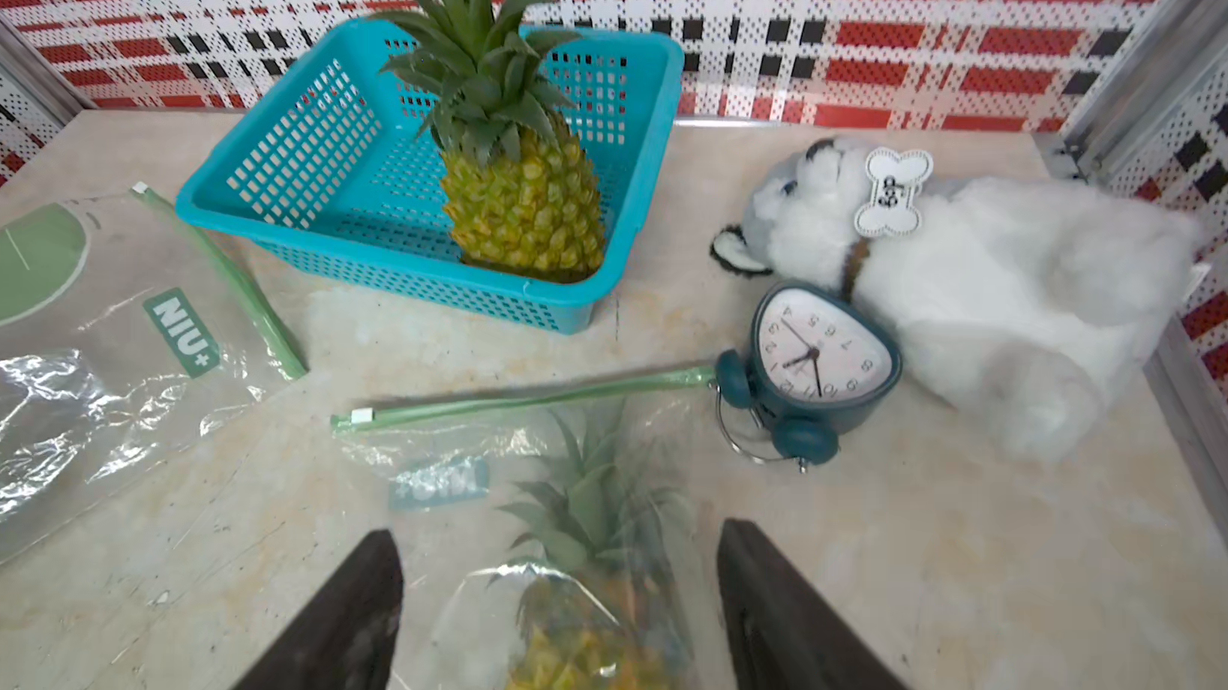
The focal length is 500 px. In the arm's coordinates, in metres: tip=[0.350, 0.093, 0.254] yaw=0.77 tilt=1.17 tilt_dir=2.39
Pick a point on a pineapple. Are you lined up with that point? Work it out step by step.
Pineapple: at (522, 189)
Spot straight below the gripper: (601, 662)
Error right in the image ≈ -0.034 m
Error up in the image ≈ 0.217 m
Image right, in the arm's axes = (cos(yaw), sin(yaw)) = (cos(0.77), sin(0.77)) = (0.718, 0.696)
Image up, in the arm's axes = (-sin(yaw), cos(yaw)) = (-0.696, 0.718)
Move = error right · image right + error up · image up = -0.034 · (0.718, 0.696) + 0.217 · (-0.696, 0.718) = (-0.175, 0.132) m
New position = tip + move = (0.350, 0.093) + (-0.175, 0.132) = (0.175, 0.225) m
Length of the move = √((-0.175)² + 0.132²) = 0.219 m
Lined up (within 0.02 m)? 0.219 ≥ 0.02, so no
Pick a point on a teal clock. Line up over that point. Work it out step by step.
Teal clock: at (817, 373)
Spot straight below the gripper: (601, 662)
Error right in the image ≈ 0.136 m
Error up in the image ≈ 0.138 m
Image right, in the arm's axes = (cos(yaw), sin(yaw)) = (cos(0.77), sin(0.77)) = (0.718, 0.696)
Image up, in the arm's axes = (-sin(yaw), cos(yaw)) = (-0.696, 0.718)
Move = error right · image right + error up · image up = 0.136 · (0.718, 0.696) + 0.138 · (-0.696, 0.718) = (0.002, 0.194) m
New position = tip + move = (0.350, 0.093) + (0.002, 0.194) = (0.352, 0.287) m
Length of the move = √(0.002² + 0.194²) = 0.194 m
Lined up before the move (within 0.02 m)? 0.194 ≥ 0.02, so no
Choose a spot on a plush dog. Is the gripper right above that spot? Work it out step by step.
Plush dog: at (1027, 295)
Spot straight below the gripper: (601, 662)
Error right in the image ≈ 0.235 m
Error up in the image ≈ 0.147 m
Image right, in the arm's axes = (cos(yaw), sin(yaw)) = (cos(0.77), sin(0.77)) = (0.718, 0.696)
Image up, in the arm's axes = (-sin(yaw), cos(yaw)) = (-0.696, 0.718)
Move = error right · image right + error up · image up = 0.235 · (0.718, 0.696) + 0.147 · (-0.696, 0.718) = (0.066, 0.269) m
New position = tip + move = (0.350, 0.093) + (0.066, 0.269) = (0.416, 0.362) m
Length of the move = √(0.066² + 0.269²) = 0.277 m
Lined up (within 0.02 m)? 0.277 ≥ 0.02, so no
